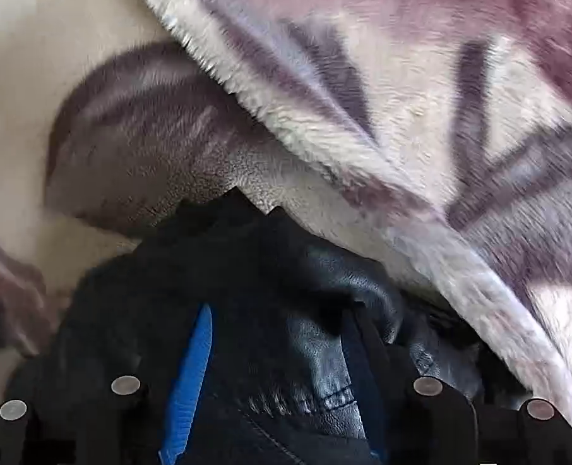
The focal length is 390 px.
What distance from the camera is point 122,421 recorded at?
6.2cm

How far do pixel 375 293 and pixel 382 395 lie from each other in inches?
1.60

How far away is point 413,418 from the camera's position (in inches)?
2.71

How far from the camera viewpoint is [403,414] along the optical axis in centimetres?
7.0

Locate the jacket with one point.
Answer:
(298,390)

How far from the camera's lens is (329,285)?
4.42 inches

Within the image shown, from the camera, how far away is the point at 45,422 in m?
0.062

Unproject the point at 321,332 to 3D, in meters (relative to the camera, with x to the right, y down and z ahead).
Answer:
(0.010, 0.029, 0.114)

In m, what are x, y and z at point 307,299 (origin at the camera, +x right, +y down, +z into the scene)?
(0.006, 0.020, 0.115)

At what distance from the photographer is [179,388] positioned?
0.076 meters

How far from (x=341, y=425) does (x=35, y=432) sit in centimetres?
8.4

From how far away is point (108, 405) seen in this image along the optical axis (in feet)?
0.211

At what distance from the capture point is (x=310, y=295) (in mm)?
115
